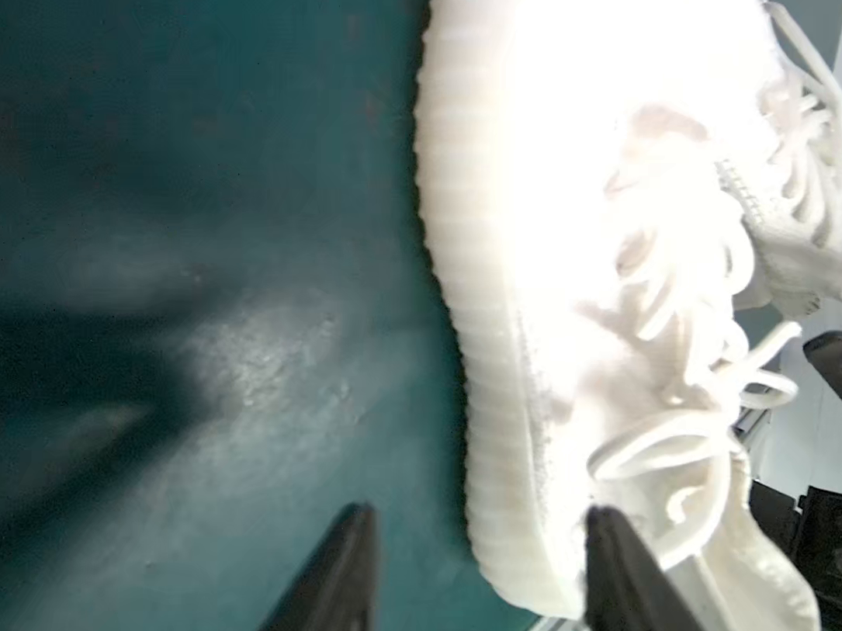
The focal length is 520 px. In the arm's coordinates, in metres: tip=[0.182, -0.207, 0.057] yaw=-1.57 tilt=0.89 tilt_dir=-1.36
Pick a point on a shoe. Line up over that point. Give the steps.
Shoe: at (798, 161)
Going straight down, the gripper lands at: (323, 425)
Error right in the image ≈ 0.191 m
Error up in the image ≈ 0.041 m
Image right, in the arm's axes = (cos(yaw), sin(yaw)) = (cos(-1.57), sin(-1.57)) = (0.001, -1.000)
Image up, in the arm's axes = (-sin(yaw), cos(yaw)) = (1.000, 0.001)
Move = error right × image right + error up × image up = 0.191 × (0.001, -1.000) + 0.041 × (1.000, 0.001) = (0.041, -0.191) m
Target = tip + move = (0.182, -0.207) + (0.041, -0.191) = (0.223, -0.398) m
Distance to move = √(0.041² + (-0.191)²) = 0.195 m
Lined up before the move (within 0.02 m)? 0.195 ≥ 0.02, so no
